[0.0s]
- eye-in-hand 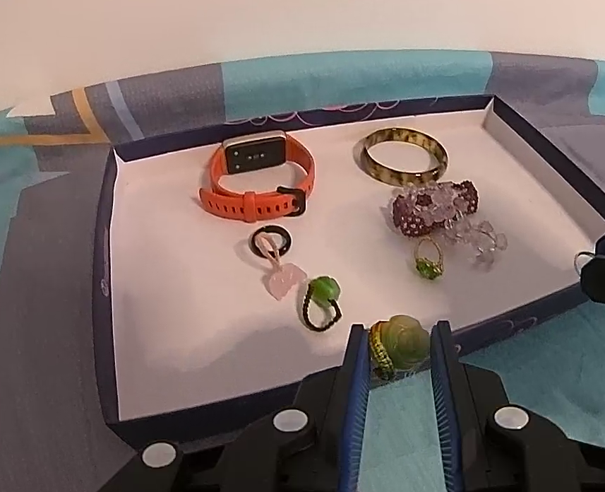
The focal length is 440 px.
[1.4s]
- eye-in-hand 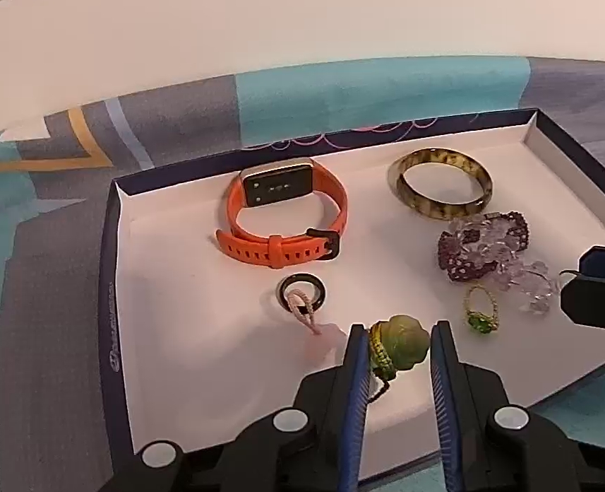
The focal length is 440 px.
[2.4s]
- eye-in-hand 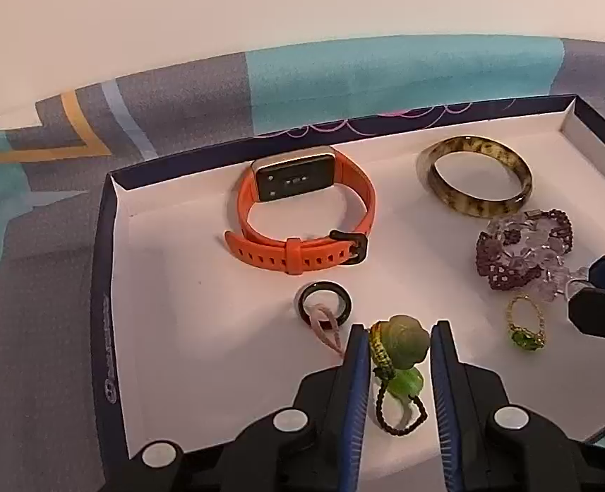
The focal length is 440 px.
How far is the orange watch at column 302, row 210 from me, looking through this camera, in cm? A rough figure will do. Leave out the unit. 22
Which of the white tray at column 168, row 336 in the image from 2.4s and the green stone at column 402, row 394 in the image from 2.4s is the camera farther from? white tray
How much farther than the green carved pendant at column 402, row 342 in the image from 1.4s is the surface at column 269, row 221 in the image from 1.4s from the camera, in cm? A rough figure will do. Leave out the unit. 12
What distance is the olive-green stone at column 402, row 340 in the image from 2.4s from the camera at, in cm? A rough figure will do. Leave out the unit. 12
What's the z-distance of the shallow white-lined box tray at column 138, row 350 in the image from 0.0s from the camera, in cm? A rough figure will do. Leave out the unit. 19
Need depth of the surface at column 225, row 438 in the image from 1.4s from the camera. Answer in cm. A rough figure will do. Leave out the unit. 16
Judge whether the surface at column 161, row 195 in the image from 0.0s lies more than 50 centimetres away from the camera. no
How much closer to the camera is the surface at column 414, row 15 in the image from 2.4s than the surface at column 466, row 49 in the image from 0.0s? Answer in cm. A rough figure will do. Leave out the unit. 10
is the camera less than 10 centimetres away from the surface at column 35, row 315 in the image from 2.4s no
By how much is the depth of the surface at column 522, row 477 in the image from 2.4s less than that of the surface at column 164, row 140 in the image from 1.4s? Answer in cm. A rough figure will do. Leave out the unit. 23
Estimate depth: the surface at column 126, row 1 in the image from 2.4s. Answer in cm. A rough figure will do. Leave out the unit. 22
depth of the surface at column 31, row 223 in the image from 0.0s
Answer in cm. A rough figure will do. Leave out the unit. 25
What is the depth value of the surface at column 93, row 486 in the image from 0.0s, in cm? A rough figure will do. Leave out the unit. 15
